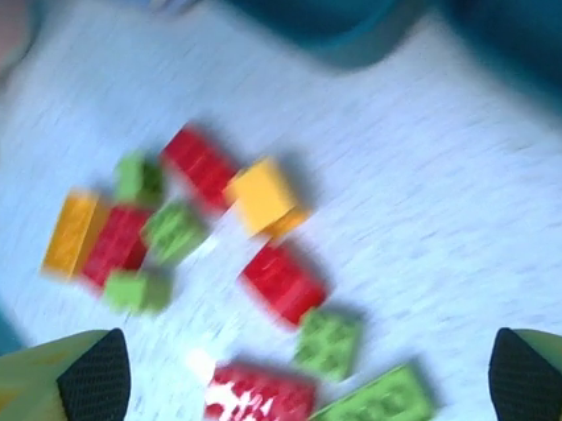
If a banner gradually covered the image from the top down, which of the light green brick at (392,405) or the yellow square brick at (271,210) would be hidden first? The yellow square brick
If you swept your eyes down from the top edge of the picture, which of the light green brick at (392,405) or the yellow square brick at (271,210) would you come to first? The yellow square brick
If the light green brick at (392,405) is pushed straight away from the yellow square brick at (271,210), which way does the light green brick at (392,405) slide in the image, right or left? Right
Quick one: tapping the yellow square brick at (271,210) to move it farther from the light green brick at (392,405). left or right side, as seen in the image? Right
